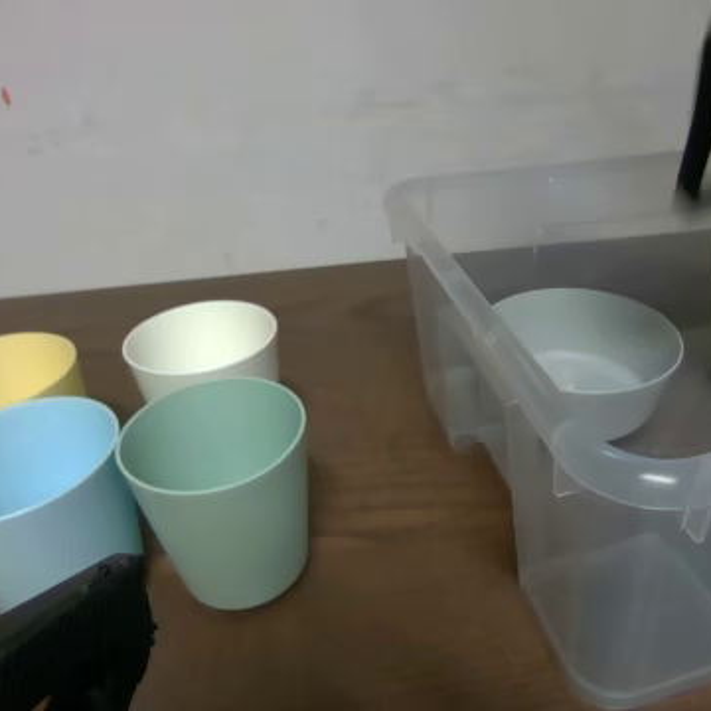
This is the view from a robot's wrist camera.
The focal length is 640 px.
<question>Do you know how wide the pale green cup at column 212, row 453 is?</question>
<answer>Something like 6.6 cm.</answer>
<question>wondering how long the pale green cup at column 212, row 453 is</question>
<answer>Looks like 10.1 cm.</answer>
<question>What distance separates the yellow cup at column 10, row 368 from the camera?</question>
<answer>That's 33.6 cm.</answer>
